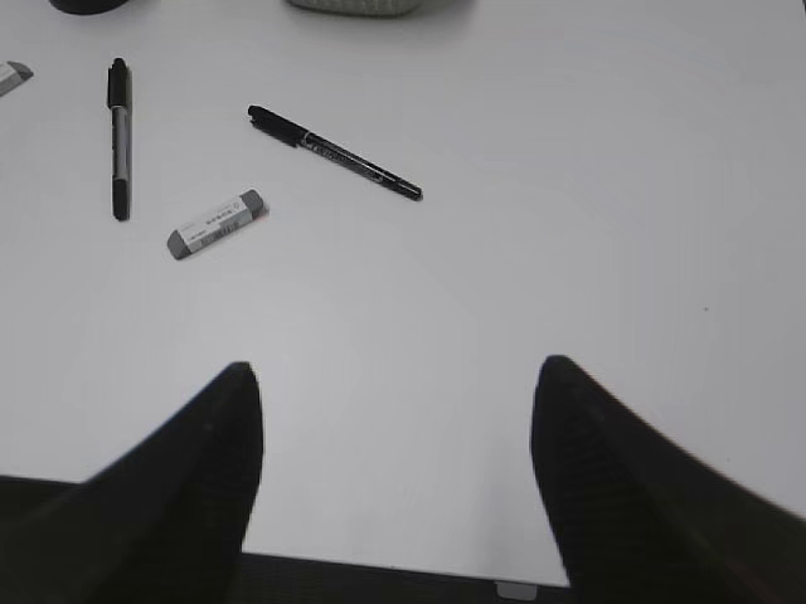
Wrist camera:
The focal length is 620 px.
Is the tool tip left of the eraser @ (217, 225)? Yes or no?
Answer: no
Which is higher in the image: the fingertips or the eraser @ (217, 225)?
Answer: the eraser @ (217, 225)
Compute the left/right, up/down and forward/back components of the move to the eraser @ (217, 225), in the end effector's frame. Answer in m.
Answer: left 0.109 m / down 0.057 m / forward 0.269 m
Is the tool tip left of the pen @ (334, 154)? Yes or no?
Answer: no
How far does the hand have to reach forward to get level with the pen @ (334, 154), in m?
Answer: about 0.318 m
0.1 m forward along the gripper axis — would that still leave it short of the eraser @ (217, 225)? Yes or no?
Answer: yes
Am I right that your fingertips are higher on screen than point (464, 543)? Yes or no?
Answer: yes
